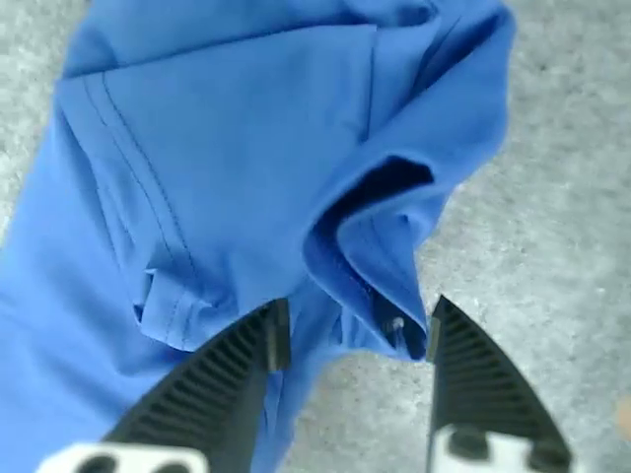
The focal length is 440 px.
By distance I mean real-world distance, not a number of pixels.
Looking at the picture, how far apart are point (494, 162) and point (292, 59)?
8.1cm

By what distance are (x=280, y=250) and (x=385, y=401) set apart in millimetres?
86

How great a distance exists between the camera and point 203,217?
0.537ft

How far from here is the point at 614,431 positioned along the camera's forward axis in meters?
0.197

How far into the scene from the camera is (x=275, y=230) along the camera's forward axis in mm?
164

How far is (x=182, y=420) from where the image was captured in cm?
8.6

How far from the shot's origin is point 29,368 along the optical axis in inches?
7.31

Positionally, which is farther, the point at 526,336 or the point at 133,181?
the point at 526,336

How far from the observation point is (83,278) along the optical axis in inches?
6.84

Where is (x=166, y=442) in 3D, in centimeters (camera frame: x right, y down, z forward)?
(-2.7, 3.7, 8.1)

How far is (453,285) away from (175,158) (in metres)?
0.117

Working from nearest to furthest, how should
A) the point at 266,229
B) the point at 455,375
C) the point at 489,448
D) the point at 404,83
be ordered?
1. the point at 489,448
2. the point at 455,375
3. the point at 404,83
4. the point at 266,229

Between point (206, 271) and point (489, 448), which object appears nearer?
point (489, 448)

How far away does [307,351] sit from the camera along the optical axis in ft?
0.549

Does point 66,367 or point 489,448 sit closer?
point 489,448

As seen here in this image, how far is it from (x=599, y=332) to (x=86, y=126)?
0.210 m

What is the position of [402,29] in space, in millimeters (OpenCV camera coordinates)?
(28, -66, 140)

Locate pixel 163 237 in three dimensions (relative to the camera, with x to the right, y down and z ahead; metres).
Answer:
(-0.056, 0.000, 0.166)

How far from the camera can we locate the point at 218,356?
0.104 meters

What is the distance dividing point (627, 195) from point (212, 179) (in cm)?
15.1

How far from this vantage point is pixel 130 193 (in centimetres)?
16.1

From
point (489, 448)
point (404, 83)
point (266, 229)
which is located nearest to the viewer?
point (489, 448)
